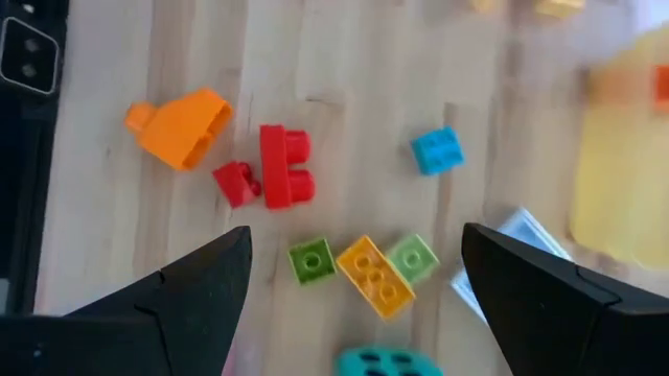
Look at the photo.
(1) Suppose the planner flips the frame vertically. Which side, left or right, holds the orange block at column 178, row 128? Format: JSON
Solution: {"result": "left"}
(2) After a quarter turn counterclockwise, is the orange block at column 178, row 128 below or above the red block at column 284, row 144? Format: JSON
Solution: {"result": "below"}
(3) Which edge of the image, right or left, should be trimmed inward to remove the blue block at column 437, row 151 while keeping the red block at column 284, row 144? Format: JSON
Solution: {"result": "right"}
